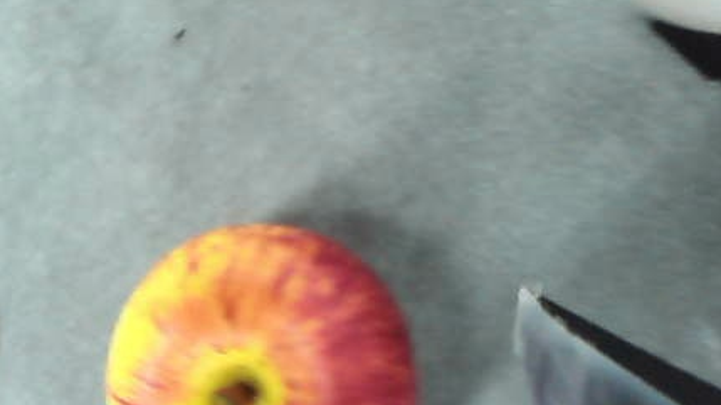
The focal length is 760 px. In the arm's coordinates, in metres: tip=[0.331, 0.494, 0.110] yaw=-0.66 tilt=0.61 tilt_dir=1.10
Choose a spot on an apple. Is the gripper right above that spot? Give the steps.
Apple: at (264, 377)
Spot straight below the gripper: (280, 316)
Gap right in the image ≈ -0.003 m
Gap up in the image ≈ -0.012 m
Image right, in the arm's axes = (cos(yaw), sin(yaw)) = (cos(-0.66), sin(-0.66)) = (0.790, -0.613)
Image up, in the arm's axes = (-sin(yaw), cos(yaw)) = (0.613, 0.790)
Move = gap right · image right + gap up · image up = -0.003 · (0.790, -0.613) + (-0.012) · (0.613, 0.790) = (-0.010, -0.008) m
Goal = tip + move = (0.331, 0.494) + (-0.010, -0.008) = (0.321, 0.486) m
Length of the move = √((-0.010)² + (-0.008)²) = 0.013 m
Lined up (within 0.02 m)? 0.013 < 0.02, so yes
